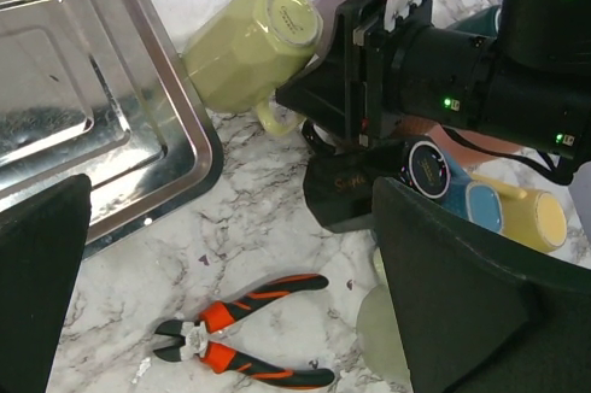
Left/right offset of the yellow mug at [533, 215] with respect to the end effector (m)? 0.279 metres to the right
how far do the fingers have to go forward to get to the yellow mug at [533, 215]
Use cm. 14.5 centimetres
